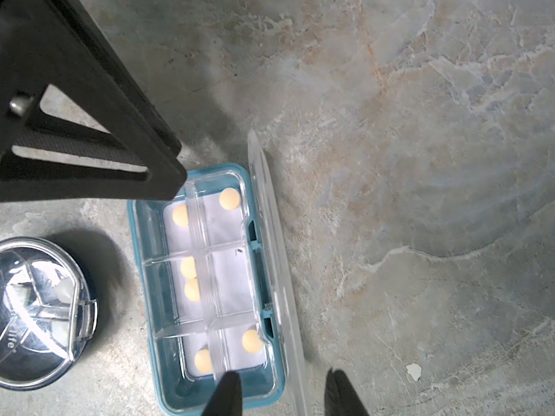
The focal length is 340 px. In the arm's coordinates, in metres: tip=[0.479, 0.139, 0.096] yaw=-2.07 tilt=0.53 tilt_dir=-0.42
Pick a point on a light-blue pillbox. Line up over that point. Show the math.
Light-blue pillbox: at (213, 290)
Going straight down, the gripper lands at: (283, 310)
Gap right in the picture: about -0.040 m
Gap up in the picture: about 0.008 m
Picture right, in the arm's axes = (cos(yaw), sin(yaw)) = (cos(-2.07), sin(-2.07)) = (-0.479, -0.878)
Picture up, in the arm's axes = (-sin(yaw), cos(yaw)) = (0.878, -0.479)
Move = gap right * picture right + gap up * picture up = -0.040 * (-0.479, -0.878) + 0.008 * (0.878, -0.479) = (0.026, 0.031) m
Target = tip + move = (0.479, 0.139) + (0.026, 0.031) = (0.505, 0.170) m
Distance to move = sqrt(0.026^2 + 0.031^2) = 0.040 m
Lined up before moving (within 0.02 m)? 0.040 >= 0.02, so no
